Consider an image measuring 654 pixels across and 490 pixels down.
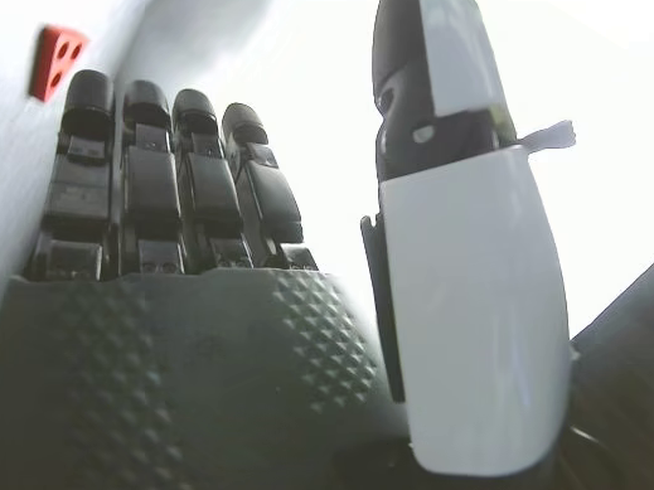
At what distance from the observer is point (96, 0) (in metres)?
0.281

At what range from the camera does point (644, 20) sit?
45.8cm

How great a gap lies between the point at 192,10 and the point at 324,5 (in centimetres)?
13.4

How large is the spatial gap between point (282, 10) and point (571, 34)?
0.313 meters

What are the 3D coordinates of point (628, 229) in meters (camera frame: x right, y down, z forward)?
(0.442, -0.022, 0.615)

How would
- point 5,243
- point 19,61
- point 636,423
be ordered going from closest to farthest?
point 19,61
point 5,243
point 636,423

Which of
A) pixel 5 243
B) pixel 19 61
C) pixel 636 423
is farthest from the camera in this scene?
pixel 636 423

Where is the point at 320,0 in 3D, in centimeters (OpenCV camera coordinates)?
(-0.6, -24.6, 42.3)

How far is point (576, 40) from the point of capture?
0.462 metres

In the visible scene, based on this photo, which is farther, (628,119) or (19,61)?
(628,119)

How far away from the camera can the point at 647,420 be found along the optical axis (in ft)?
4.720

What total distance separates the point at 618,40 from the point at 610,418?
153.3cm

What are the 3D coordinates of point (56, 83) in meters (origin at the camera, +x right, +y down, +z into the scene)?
(-0.178, -0.106, 0.270)

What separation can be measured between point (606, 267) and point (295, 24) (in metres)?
0.570

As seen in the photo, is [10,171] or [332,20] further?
[332,20]

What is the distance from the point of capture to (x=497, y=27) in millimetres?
448

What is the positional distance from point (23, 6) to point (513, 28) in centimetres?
44.4

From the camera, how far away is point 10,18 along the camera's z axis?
7.58 inches

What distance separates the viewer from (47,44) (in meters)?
0.237

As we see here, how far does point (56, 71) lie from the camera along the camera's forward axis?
258 mm

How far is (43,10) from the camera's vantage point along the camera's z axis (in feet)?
0.719

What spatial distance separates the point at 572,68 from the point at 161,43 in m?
0.454
